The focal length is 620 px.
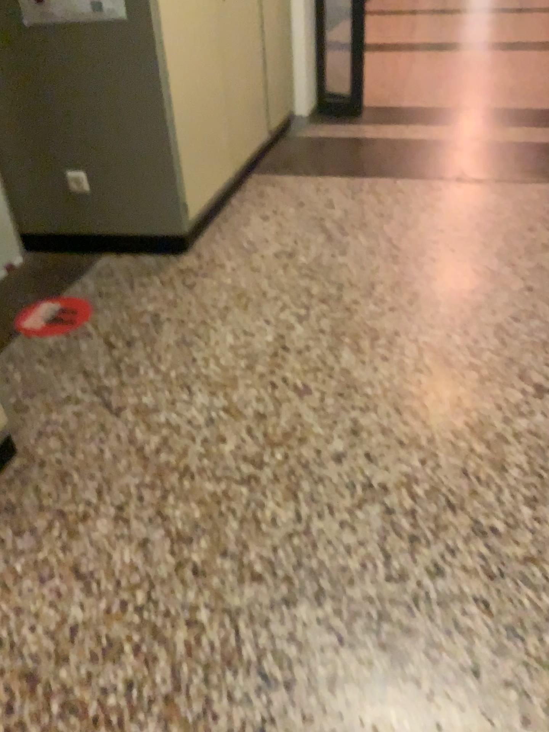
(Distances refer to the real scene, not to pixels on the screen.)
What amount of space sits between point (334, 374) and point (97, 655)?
3.66 ft

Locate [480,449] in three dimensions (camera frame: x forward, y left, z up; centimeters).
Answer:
(175, -59, -26)

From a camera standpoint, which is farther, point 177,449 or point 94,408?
point 94,408

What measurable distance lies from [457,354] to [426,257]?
0.74 m

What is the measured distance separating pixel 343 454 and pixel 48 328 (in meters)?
1.32

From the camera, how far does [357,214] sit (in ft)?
10.4

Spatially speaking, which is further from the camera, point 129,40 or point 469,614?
point 129,40

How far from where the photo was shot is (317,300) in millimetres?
2484

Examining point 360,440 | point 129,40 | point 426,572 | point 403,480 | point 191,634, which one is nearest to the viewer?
point 191,634

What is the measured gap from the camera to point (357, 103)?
4.66m

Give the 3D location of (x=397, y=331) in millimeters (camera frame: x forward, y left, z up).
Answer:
(2266, -456, 97)

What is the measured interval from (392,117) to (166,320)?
9.67ft

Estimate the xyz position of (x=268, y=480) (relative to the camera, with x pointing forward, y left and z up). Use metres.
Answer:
(1.70, 0.01, -0.34)

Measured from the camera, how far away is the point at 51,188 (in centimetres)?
277

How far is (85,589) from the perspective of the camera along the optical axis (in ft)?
4.78

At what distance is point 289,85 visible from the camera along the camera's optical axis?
4.10 meters

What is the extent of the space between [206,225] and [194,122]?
546 millimetres

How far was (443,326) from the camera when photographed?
2.28 metres

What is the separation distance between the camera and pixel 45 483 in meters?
1.74

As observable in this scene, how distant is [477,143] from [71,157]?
2.59 m

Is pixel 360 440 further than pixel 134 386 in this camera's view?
No

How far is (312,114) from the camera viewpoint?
4527mm

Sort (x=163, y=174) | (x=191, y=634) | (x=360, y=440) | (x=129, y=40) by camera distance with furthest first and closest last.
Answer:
(x=163, y=174) > (x=129, y=40) > (x=360, y=440) > (x=191, y=634)
